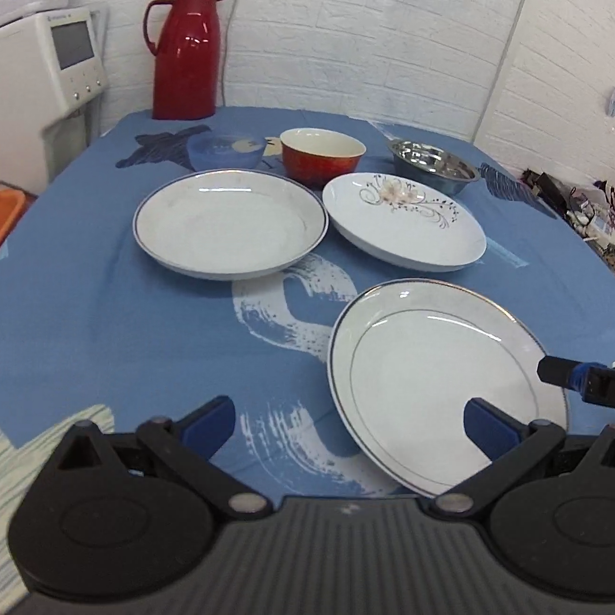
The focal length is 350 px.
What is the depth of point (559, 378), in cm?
21.3
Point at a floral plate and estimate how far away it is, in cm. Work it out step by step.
Location: (404, 223)
Edge pixels: (322, 196), (485, 250)
Apparent size = sqrt((485 - 322)**2 + (250 - 196)**2) = 172 px
Physical size ~ 17.8 cm
Distance = focal length * physical size / apparent size = 350 * 17.8 / 172 = 36.2 cm
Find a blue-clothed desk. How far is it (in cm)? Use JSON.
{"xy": [82, 308], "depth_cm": 21.8}
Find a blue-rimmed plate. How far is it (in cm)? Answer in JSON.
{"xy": [231, 223], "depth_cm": 32.0}
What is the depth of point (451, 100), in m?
0.784
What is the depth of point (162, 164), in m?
0.403
